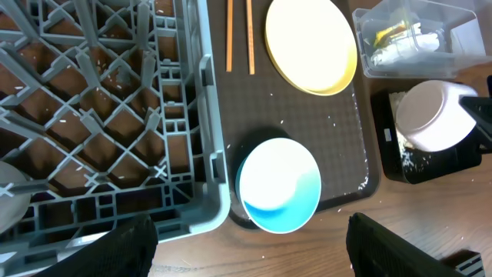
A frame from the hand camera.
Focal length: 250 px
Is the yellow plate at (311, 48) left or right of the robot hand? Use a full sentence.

Compared with the jaws, the yellow plate at (311, 48) is off to the right.

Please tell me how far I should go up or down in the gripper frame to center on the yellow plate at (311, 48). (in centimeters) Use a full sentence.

From the hand camera's perspective, the yellow plate at (311, 48) is offset from the gripper centerline by 2 cm up.

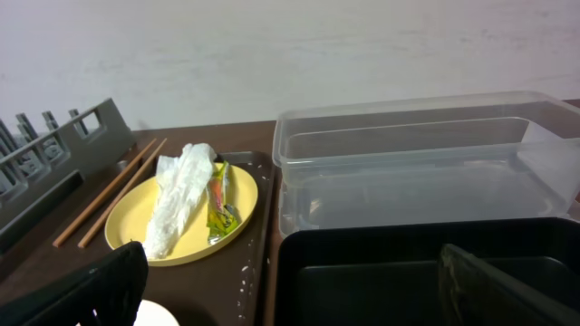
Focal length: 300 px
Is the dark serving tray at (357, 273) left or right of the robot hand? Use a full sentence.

Compared with the jaws, the dark serving tray at (357, 273) is off to the right.

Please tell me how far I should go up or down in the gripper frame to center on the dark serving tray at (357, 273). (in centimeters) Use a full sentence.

From the hand camera's perspective, the dark serving tray at (357, 273) is offset from the gripper centerline by 14 cm down.

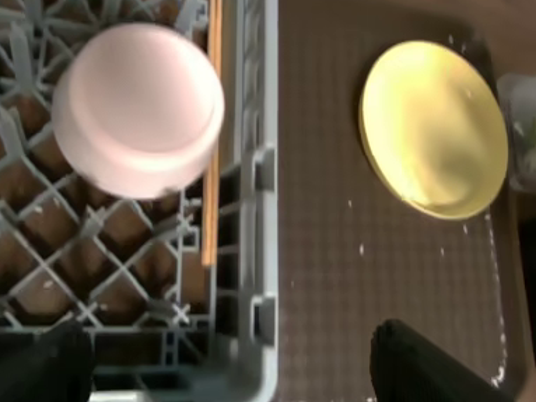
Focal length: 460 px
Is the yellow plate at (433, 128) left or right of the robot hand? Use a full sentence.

Compared with the jaws, the yellow plate at (433, 128) is off to the right.

